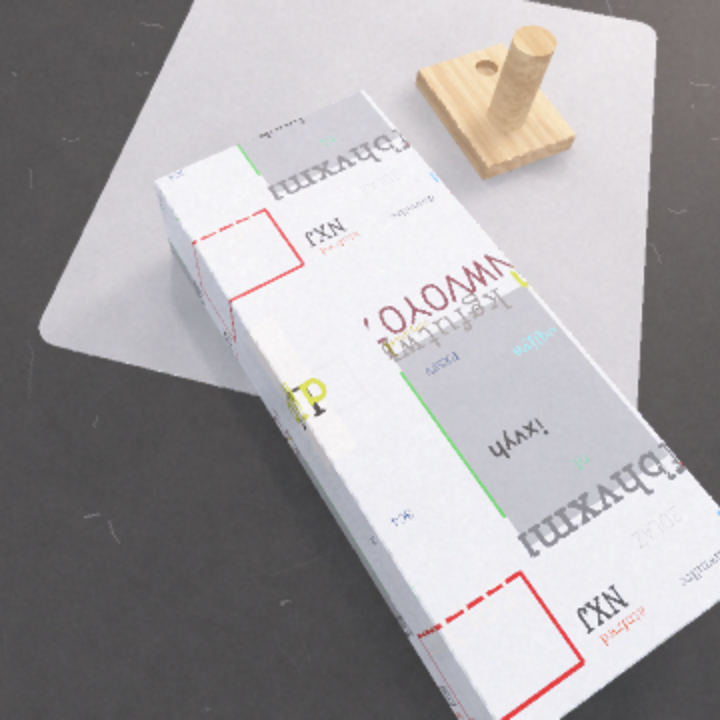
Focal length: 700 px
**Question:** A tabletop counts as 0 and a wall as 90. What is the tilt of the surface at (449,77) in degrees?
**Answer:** 0

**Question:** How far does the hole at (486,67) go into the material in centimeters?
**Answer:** 0.5

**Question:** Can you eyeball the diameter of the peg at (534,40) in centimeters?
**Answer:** 2.2

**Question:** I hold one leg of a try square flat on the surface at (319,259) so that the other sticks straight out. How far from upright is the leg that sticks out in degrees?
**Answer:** 0

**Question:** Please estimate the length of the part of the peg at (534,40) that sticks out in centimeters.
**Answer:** 5.0

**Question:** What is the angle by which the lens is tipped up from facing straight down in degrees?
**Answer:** 26

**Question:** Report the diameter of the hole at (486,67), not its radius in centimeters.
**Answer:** 1.3

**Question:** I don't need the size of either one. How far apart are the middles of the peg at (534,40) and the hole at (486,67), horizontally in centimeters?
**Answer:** 3.8

